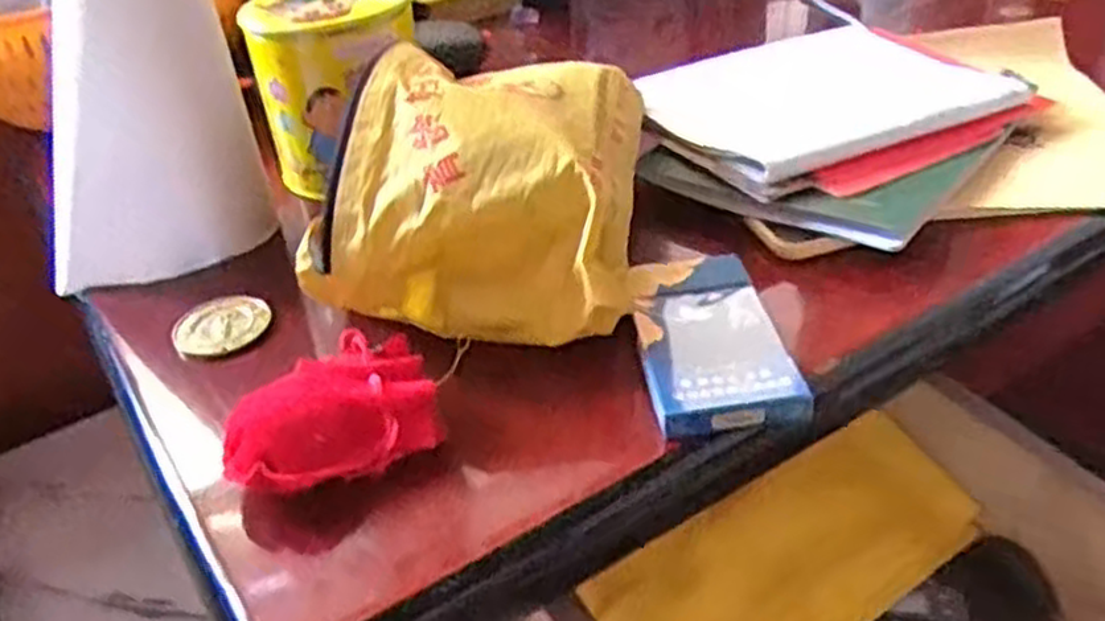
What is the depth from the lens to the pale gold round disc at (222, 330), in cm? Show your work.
Opposite edges: (173, 346), (271, 308)
Actual size across the line of sight ≈ 4.8 cm
Apparent size = √((271 − 173)² + (346 − 308)²) = 105 px
Focal length ≈ 930 px
Distance from the camera = focal length × actual size ÷ apparent size = 930 × 4.8 ÷ 105 = 42.5 cm
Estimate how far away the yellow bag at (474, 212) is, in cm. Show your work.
Opposite edges: (294, 259), (700, 259)
Actual size across the line of sight ≈ 17.8 cm
Apparent size = 700 − 294 = 406 px
Distance from the camera = focal length × actual size ÷ apparent size = 930 × 17.8 ÷ 406 = 40.8 cm
